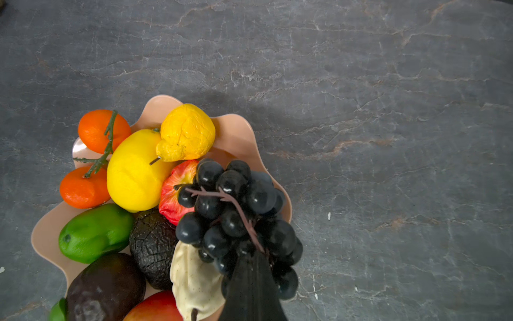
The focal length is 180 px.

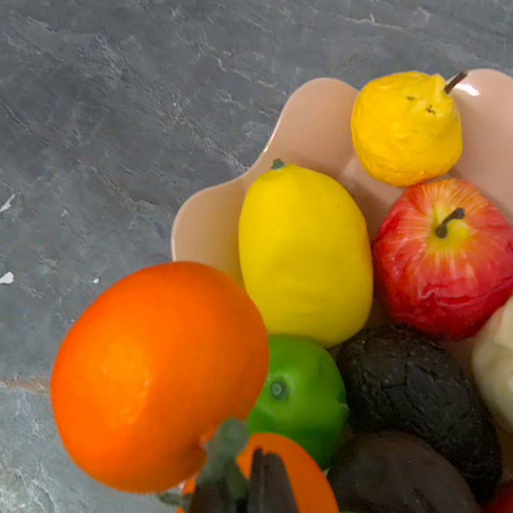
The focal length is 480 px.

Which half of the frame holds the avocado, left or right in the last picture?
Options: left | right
right
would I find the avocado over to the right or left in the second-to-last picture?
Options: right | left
left
